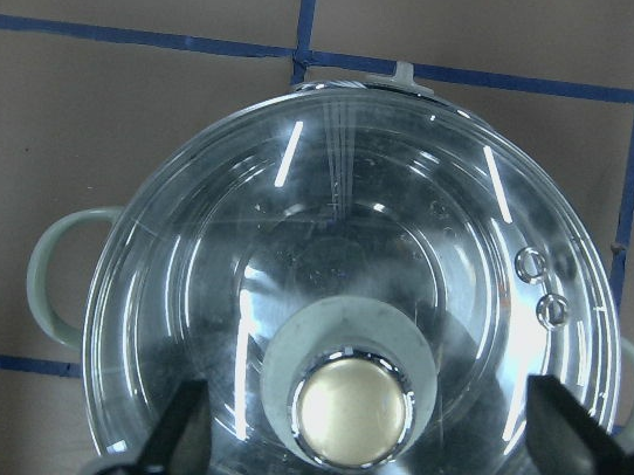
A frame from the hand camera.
Do you know how wide the knob at pixel x=351, y=411 is (centimetres)? A rough figure will do. Say it as you would aloud.
Four centimetres
Tell me the distance from the viewpoint to the knob at pixel x=351, y=411. I need it in centimetres. A rough figure will do. Say it as you would aloud.
Nineteen centimetres
